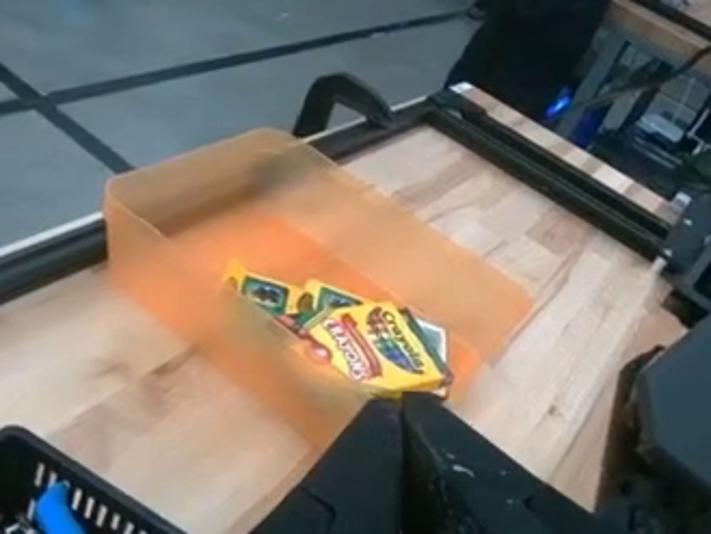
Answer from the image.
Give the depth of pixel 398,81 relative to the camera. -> 3366 mm
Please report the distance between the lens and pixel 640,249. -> 769 mm
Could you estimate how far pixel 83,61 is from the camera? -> 2521 mm
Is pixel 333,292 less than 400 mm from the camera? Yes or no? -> No
